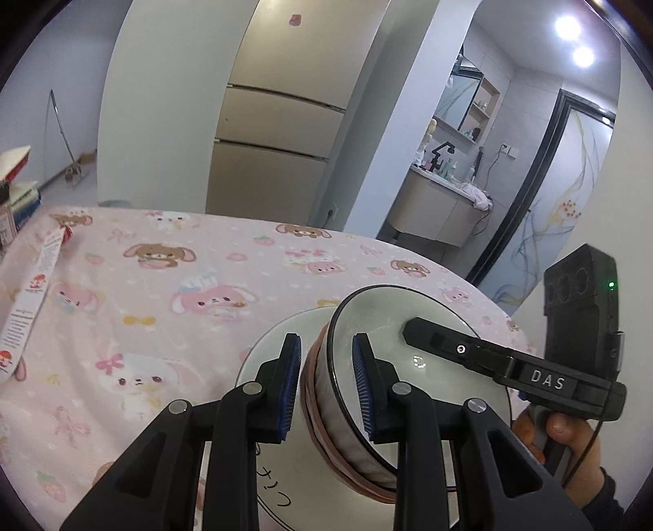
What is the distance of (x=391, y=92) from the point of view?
104.2 centimetres

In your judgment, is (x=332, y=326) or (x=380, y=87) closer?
(x=332, y=326)

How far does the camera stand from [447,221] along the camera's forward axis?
1616mm

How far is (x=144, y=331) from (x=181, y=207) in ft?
5.045

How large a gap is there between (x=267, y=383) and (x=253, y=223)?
1.144 feet

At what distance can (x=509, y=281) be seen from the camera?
63.04 inches

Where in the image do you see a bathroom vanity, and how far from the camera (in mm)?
(441, 204), 1486 mm

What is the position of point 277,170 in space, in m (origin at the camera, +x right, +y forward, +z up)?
(-0.216, 1.042, 0.471)

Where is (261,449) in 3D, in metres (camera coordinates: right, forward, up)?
(-0.038, 0.119, -0.102)

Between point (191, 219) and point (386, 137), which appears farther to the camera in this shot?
point (386, 137)

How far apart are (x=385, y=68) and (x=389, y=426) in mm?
1655

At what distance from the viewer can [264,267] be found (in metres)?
0.316

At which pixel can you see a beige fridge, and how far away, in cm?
(277,135), 93.8 cm

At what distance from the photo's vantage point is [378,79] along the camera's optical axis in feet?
3.746

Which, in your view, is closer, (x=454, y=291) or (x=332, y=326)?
(x=332, y=326)

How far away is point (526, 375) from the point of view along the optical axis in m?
0.086

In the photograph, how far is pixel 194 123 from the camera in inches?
40.18

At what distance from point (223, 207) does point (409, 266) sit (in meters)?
0.946

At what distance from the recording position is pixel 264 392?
74 mm
